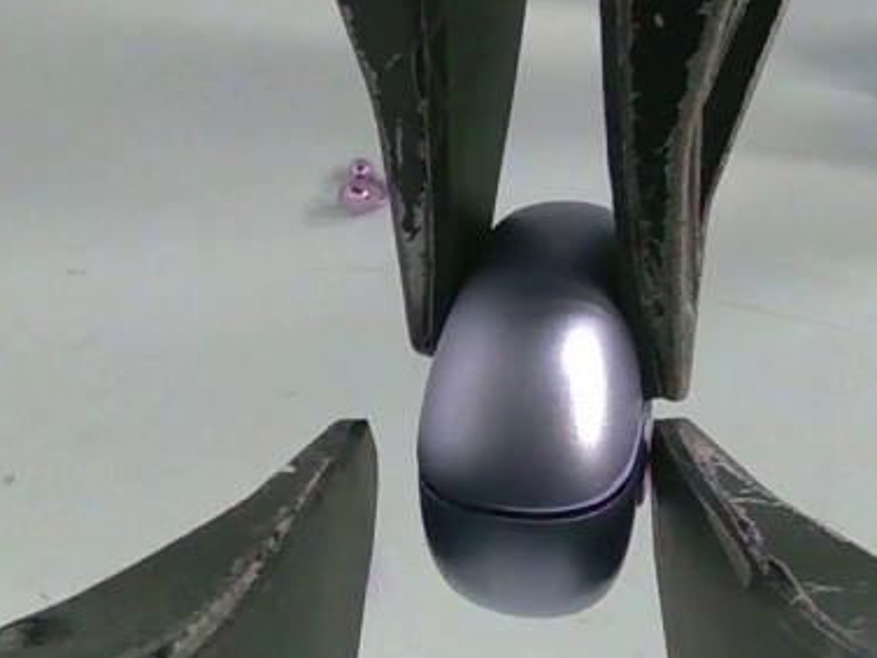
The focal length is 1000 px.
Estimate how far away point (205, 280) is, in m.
0.487
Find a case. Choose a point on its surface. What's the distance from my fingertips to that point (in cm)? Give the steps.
Where the fingertips would meet: at (510, 443), depth ≈ 14.9 cm
Case: at (533, 431), depth ≈ 11.8 cm
Ahead = object depth − fingertip depth = 11.8 − 14.9 = -3.1 cm
Right of the fingertips ≈ 0.3 cm
Down from the fingertips ≈ -0.5 cm
Straight-line distance = √(ahead² + right² + down²) = √((-3.1)² + 0.3² + (-0.5)²) = 3.2 cm
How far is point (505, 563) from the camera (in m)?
0.121
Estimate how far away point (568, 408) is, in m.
0.119
